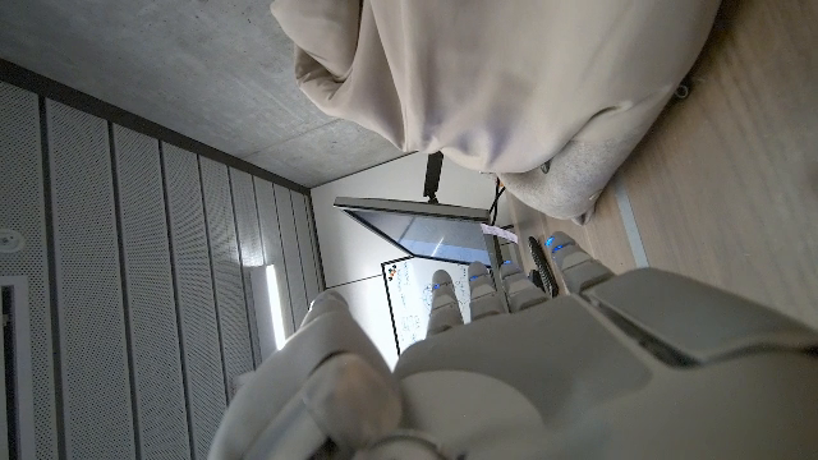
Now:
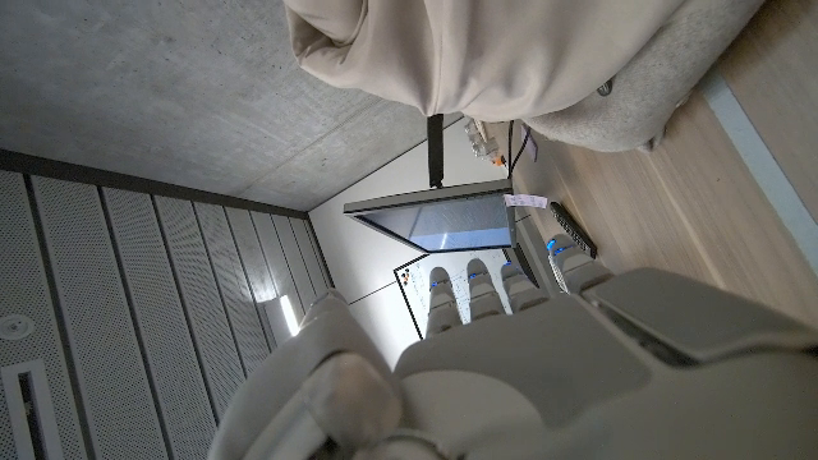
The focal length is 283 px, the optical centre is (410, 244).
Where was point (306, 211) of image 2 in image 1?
[308, 187]
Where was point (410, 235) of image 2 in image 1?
[401, 238]
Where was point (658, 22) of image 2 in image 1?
[565, 139]
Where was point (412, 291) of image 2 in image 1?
[395, 287]
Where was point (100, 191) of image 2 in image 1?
[110, 126]
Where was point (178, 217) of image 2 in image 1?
[181, 167]
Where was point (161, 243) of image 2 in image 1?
[161, 189]
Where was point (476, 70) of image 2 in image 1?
[436, 132]
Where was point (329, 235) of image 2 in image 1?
[325, 216]
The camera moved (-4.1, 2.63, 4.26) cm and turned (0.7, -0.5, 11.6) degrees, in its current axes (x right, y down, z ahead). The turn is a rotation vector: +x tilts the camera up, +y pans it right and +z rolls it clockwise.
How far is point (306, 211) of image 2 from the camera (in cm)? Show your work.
In image 1: (308, 187)
Lens distortion: small
With the camera's turn undone = (308, 187) rotated by (-0.7, 0.5, -11.6) degrees = (302, 212)
Disparity in x = 302 - 306 = -4 px, too small to triangulate
Depth by eye ≈ 263.6 cm
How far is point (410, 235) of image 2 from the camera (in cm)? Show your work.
In image 1: (401, 238)
Lens distortion: small
With the camera's turn undone = (401, 238) rotated by (-0.7, 0.5, -11.6) degrees = (403, 243)
Disparity in y = 243 - 235 = 8 px, too small to triangulate
Depth by eye ≈ 89.7 cm
